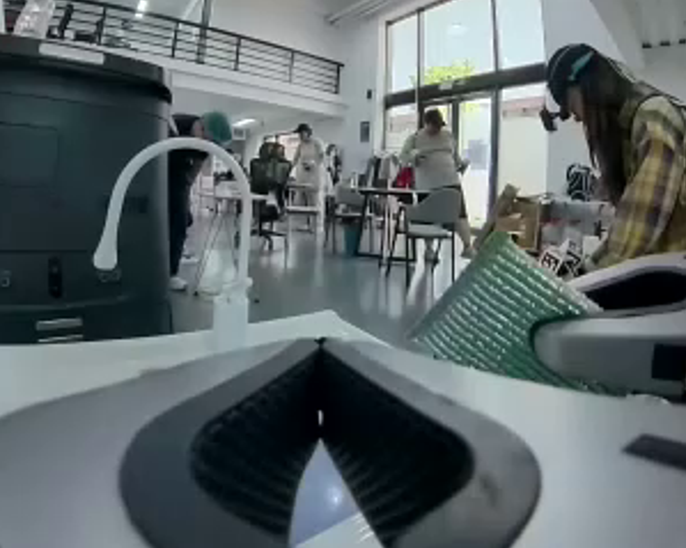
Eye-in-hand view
Input: How far back from the lens is point x=414, y=225 (feet)? Round it.
Output: Roughly 9 ft.
Input: I want to know how far point x=102, y=28 is from the camera. Report lengths in feet. Round it.
Output: The depth is 13 ft.
Input: Distance, point x=386, y=257 to the scrubber at x=499, y=308 (feet)? Round it.
Output: 11 ft or so.
